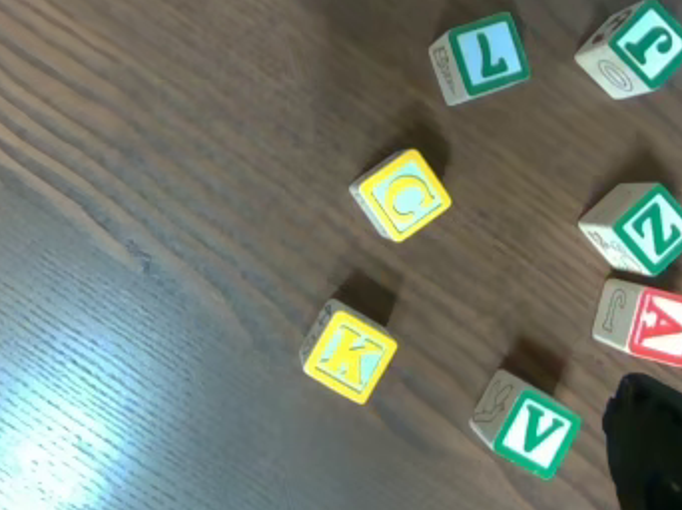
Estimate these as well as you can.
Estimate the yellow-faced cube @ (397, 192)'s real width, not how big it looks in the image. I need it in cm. 3.3 centimetres
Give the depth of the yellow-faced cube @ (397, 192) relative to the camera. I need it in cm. 27.3 centimetres
